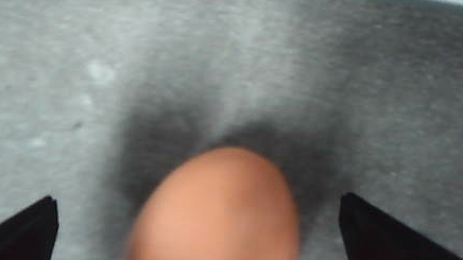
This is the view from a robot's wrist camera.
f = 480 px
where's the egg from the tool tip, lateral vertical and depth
0.002 metres to the right, 0.002 metres down, 0.014 metres back
